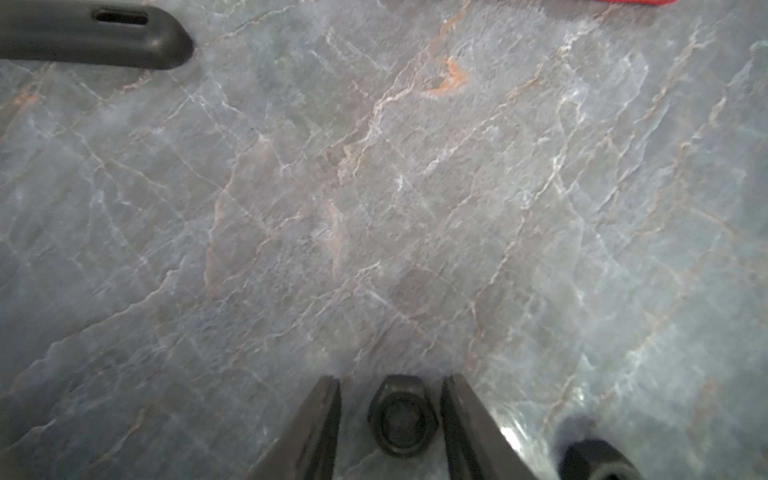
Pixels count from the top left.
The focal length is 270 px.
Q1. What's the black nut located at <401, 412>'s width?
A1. Around 2.2 centimeters.

